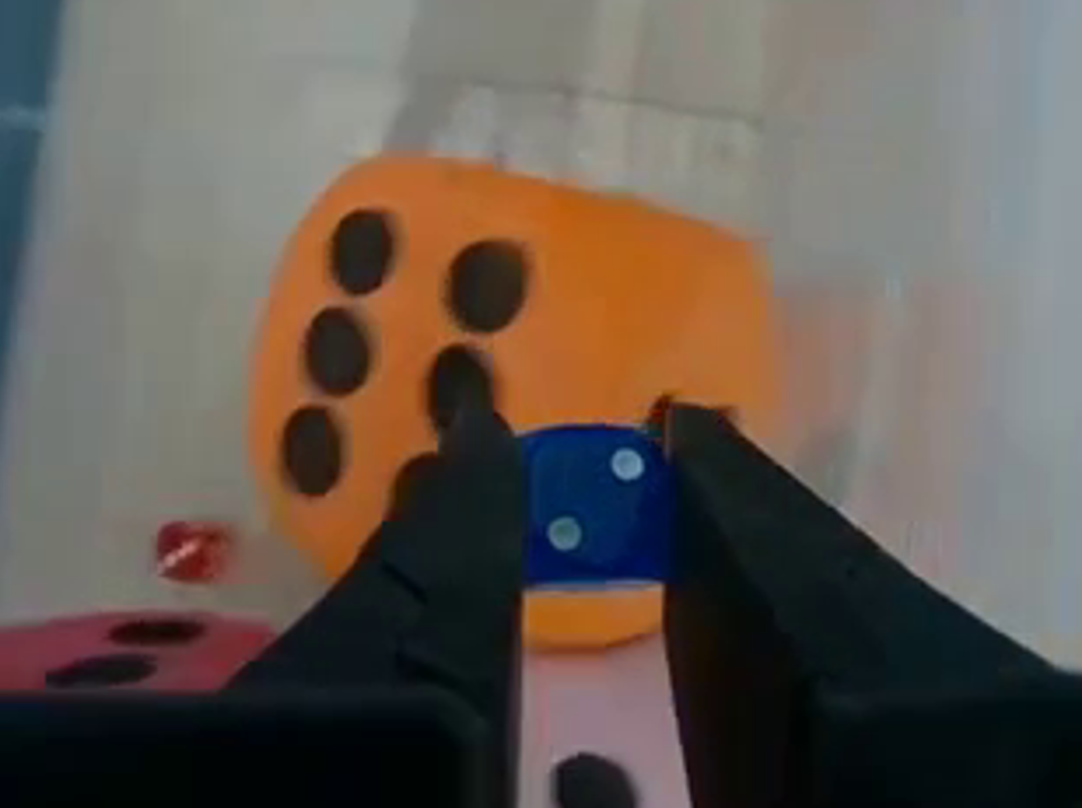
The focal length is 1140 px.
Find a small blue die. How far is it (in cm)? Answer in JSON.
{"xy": [583, 498], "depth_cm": 9.4}
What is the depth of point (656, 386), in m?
0.200
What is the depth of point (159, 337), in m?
0.306
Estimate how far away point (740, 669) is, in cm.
6.4
